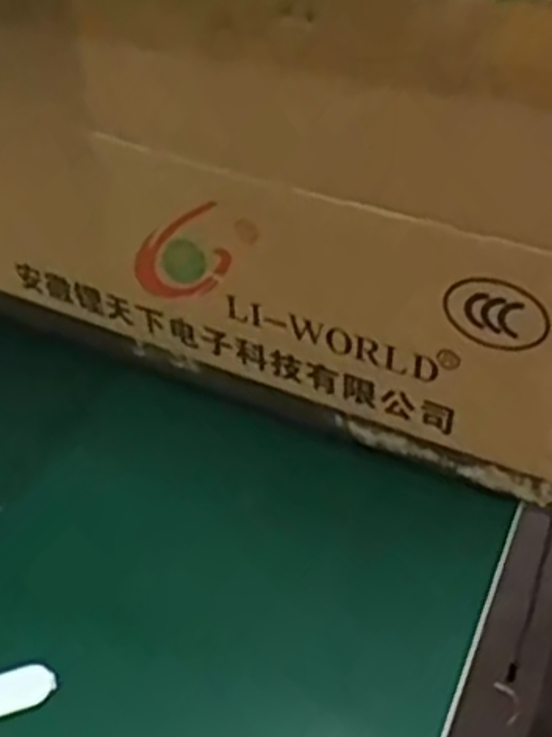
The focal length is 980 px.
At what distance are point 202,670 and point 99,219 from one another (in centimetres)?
23.4

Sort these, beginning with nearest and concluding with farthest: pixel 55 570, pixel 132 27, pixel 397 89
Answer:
1. pixel 397 89
2. pixel 132 27
3. pixel 55 570

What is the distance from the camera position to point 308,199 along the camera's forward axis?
43.8 cm

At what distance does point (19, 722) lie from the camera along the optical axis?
16.44 inches

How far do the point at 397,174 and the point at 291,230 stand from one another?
2.63 inches

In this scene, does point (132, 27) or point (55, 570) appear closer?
point (132, 27)

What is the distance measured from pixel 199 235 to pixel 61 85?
0.092 meters

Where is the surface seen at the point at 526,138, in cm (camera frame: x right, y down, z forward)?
(9.3, -8.5, 36.8)

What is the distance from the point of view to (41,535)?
494mm

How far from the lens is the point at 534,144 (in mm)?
368

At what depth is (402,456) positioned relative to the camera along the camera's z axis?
0.514 metres

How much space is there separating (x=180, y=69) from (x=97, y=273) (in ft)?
0.506

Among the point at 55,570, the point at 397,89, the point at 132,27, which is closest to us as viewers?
the point at 397,89

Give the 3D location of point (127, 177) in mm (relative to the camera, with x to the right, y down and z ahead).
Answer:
(-72, -92, 485)

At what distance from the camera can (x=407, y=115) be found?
386 millimetres

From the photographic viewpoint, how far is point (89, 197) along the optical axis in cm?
50.9

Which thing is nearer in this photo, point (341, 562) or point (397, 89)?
point (397, 89)

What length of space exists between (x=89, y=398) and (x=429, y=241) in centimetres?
23.8

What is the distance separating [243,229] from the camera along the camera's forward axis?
469mm

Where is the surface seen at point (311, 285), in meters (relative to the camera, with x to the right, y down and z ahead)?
(0.017, -0.039, 0.471)

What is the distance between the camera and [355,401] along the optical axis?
0.506m

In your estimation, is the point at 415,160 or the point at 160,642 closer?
the point at 415,160

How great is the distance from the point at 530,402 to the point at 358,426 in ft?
0.329
